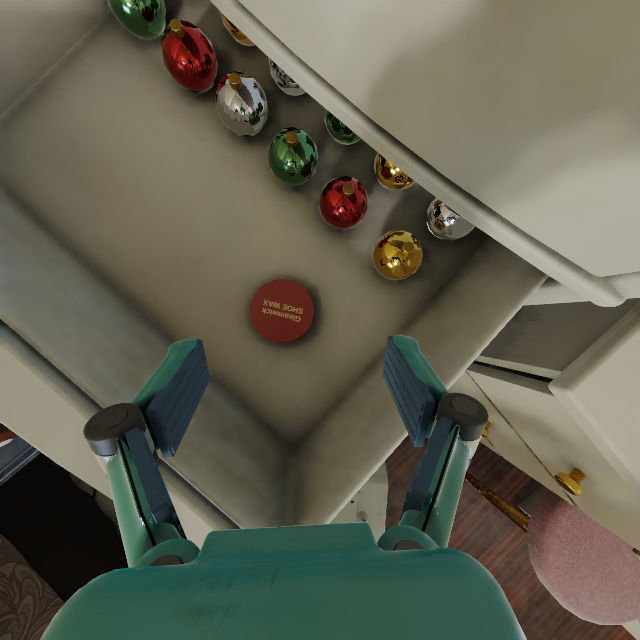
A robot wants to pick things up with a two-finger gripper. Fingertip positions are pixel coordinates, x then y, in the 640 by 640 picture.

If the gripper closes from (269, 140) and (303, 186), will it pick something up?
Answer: Yes

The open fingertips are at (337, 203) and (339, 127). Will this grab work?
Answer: No

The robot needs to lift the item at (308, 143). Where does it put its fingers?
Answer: [[261, 142], [323, 173]]

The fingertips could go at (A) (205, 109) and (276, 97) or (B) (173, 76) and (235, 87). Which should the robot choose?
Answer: A

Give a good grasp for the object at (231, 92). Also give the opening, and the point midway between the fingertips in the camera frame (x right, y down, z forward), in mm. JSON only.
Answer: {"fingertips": [[207, 114], [276, 98]], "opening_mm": 75, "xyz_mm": [-82, -225, 295]}

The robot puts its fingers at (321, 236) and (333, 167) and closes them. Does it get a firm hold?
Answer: No

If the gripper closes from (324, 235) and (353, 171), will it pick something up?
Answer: Yes

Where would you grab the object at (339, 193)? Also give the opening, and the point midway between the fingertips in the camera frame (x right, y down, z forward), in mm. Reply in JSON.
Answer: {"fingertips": [[310, 192], [374, 217]], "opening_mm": 74, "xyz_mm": [24, -124, 302]}

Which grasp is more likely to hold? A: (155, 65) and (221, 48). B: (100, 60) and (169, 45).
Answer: A

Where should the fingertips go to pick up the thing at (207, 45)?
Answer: [[156, 71], [223, 47]]

